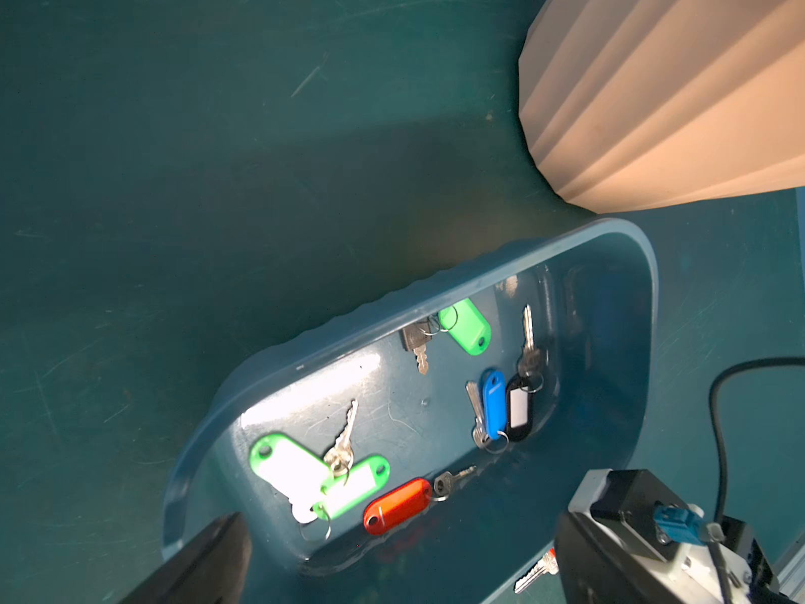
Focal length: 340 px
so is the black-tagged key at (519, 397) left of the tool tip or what No
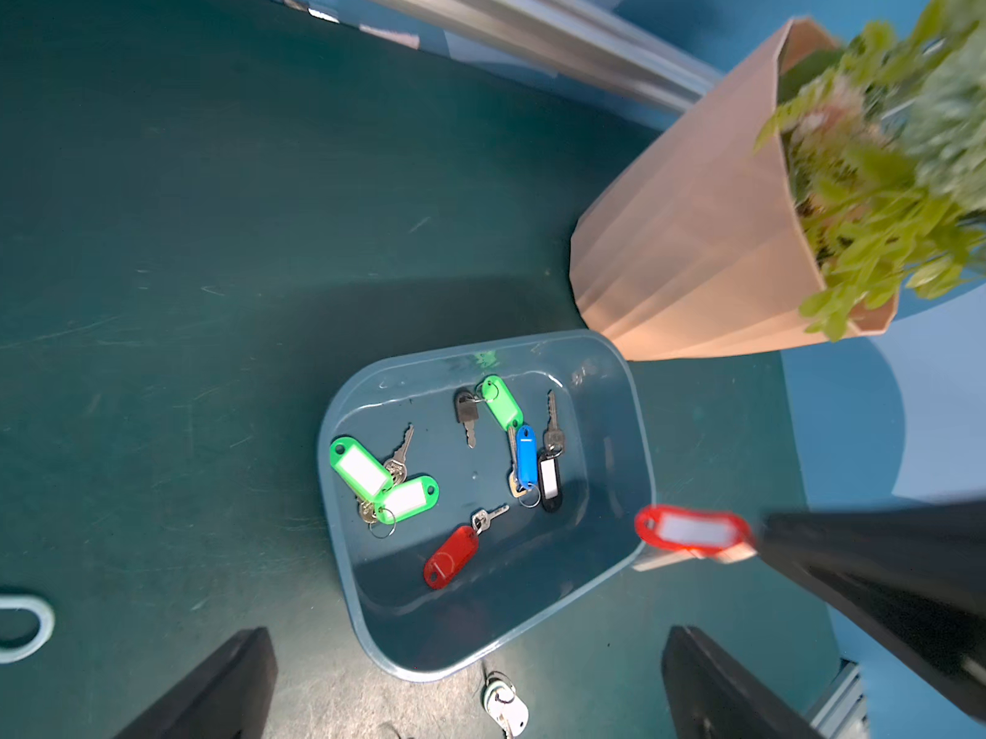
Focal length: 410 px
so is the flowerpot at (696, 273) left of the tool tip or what No
